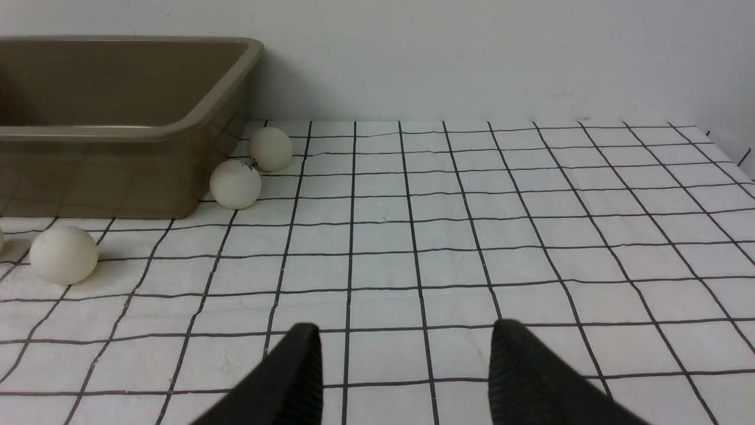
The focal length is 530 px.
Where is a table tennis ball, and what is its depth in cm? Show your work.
Position in the image: (234, 179)
Opposite edges: (212, 173), (257, 197)
Span in pixels = √((257 − 212)² + (197 − 173)²) = 51 px
True span ≈ 3.9 cm
Distance = focal length × true span / span in pixels = 530 × 3.9 / 51 = 40.5 cm
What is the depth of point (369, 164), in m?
0.500
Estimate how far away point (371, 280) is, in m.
0.364
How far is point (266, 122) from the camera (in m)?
0.578
